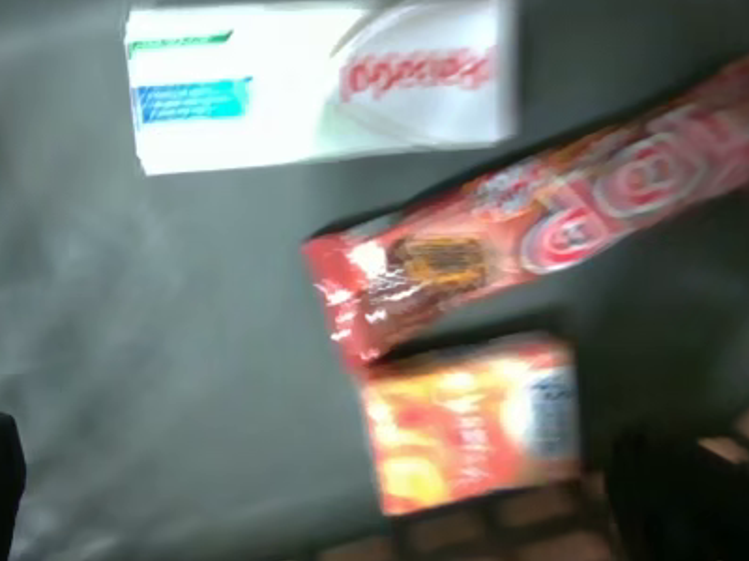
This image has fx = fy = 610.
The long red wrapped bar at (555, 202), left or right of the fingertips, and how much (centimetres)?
right by 8.6
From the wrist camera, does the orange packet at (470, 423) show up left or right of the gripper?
right
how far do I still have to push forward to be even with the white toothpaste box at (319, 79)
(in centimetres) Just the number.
12.6
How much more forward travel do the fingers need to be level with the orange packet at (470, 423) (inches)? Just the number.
3.8
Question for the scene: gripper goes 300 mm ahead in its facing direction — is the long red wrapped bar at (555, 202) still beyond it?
no
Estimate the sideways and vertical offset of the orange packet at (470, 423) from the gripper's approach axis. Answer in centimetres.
right by 5.8; down by 8.7
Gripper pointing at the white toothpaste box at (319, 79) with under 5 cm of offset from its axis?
yes
